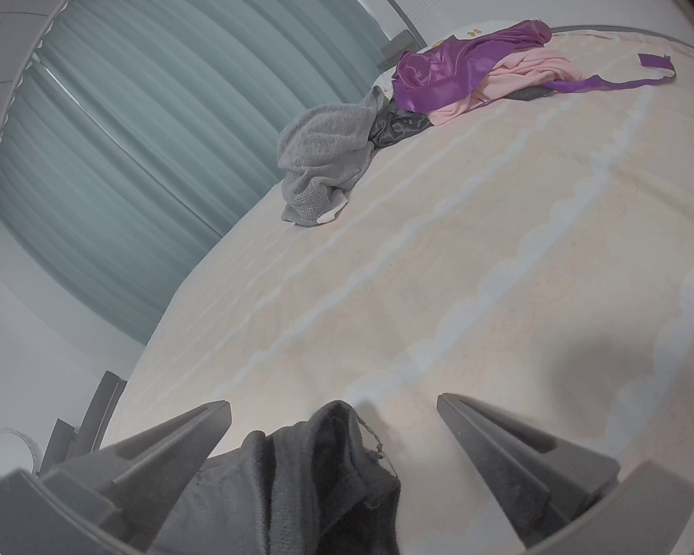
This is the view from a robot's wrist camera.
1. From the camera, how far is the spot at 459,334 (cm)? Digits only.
9.4
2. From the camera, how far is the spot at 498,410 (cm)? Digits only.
6.5
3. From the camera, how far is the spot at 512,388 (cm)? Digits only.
6.7
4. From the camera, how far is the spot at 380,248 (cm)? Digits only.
17.0
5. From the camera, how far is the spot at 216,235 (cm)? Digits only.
142.7
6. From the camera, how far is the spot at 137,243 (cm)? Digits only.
128.3
